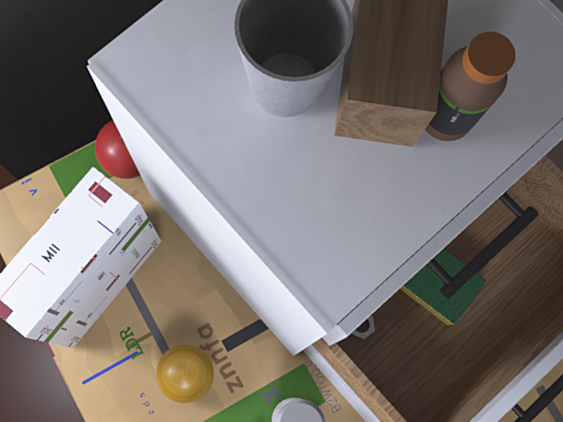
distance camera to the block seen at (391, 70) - 55 cm
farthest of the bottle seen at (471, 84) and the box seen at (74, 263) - the box
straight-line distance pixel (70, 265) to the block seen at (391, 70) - 40 cm
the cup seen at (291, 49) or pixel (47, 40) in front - the cup seen at (291, 49)
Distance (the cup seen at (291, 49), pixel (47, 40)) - 66 cm
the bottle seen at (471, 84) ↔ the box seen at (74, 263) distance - 44 cm
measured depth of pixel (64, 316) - 85 cm
